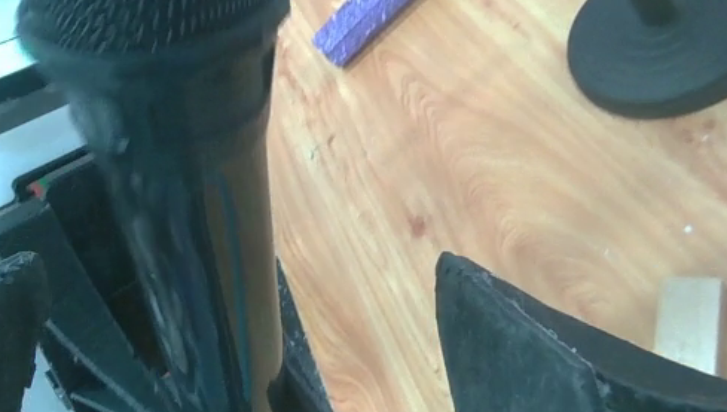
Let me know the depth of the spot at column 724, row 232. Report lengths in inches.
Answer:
about 13.5 inches
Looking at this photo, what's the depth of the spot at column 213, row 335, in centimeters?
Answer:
about 16.1 centimeters
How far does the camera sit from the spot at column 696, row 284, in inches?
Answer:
about 12.9 inches
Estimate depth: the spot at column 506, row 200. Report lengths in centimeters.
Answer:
about 42.2 centimeters
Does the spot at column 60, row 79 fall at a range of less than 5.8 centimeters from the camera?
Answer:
no
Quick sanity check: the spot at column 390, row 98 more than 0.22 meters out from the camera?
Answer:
yes
